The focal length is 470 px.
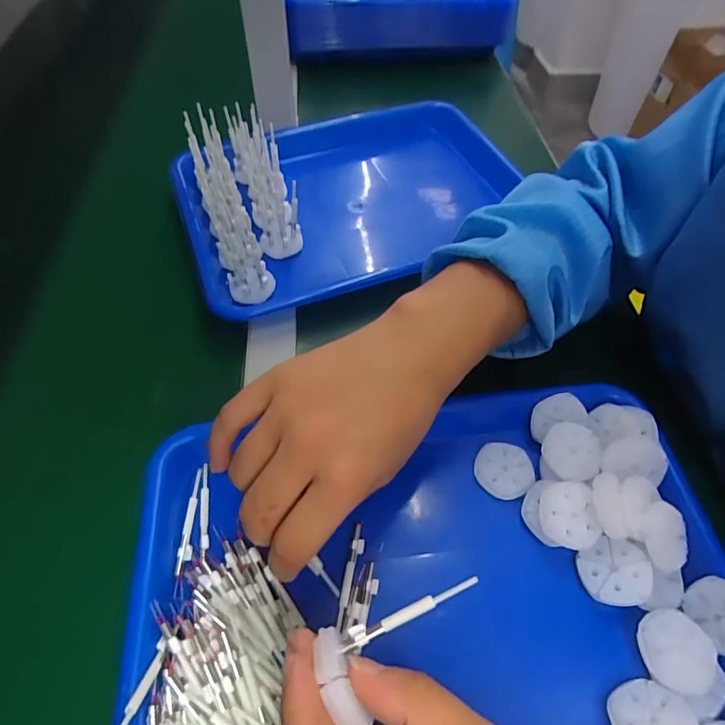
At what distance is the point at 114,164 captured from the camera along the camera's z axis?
5.012 feet

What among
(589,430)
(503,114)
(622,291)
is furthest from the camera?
(503,114)

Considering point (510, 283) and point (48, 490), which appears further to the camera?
point (48, 490)

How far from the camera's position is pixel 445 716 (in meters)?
0.176

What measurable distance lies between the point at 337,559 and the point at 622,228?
0.921 ft

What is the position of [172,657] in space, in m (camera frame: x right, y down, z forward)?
(-0.098, 0.151, 0.242)

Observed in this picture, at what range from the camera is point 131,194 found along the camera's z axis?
1578 mm

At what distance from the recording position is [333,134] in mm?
531

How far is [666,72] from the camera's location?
1502 mm

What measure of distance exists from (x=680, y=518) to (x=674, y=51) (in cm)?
175.4

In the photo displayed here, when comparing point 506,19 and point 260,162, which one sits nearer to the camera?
point 260,162

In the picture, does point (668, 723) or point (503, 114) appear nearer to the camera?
point (668, 723)

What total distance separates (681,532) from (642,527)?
0.029m

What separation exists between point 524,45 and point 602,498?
2.425 metres

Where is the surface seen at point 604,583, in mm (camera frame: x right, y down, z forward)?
(138, 126, 269)

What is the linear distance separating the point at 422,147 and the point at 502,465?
0.395m

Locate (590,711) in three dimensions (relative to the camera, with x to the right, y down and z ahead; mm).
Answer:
(120, 185, 250)

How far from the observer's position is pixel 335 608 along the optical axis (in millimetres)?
270

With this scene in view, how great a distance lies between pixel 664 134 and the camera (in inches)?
11.82

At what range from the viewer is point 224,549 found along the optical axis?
28.4cm

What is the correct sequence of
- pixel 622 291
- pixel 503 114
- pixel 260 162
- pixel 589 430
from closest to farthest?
pixel 589 430 → pixel 622 291 → pixel 260 162 → pixel 503 114

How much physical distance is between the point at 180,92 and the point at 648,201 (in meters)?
1.367

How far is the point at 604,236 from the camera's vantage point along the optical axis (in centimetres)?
30.8
